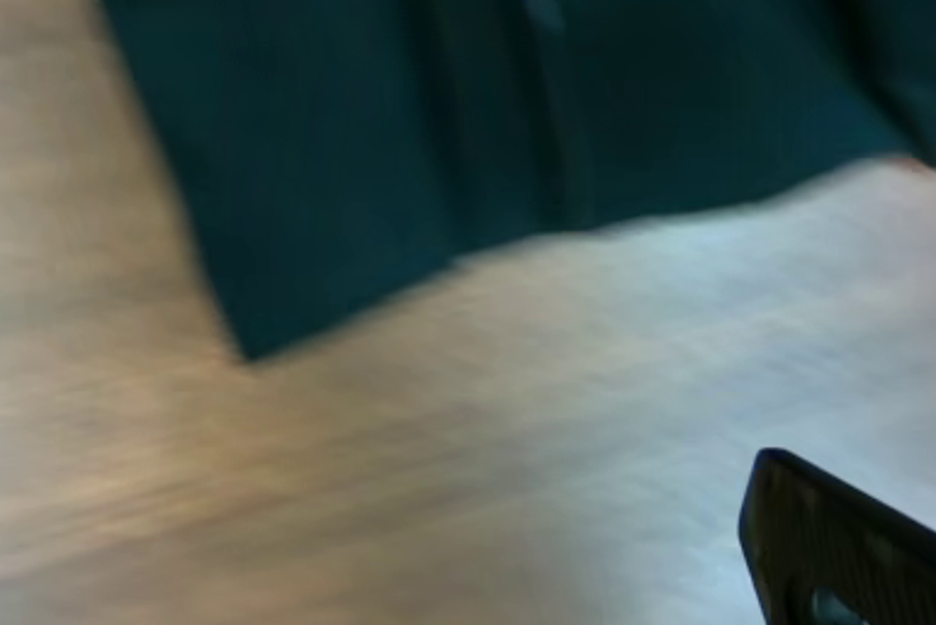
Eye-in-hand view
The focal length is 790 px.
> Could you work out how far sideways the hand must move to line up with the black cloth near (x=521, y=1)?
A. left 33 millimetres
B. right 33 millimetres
B
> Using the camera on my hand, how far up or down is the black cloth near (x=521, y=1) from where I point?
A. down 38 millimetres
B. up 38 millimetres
B
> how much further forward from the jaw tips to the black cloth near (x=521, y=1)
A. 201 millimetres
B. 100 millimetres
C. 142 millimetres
B
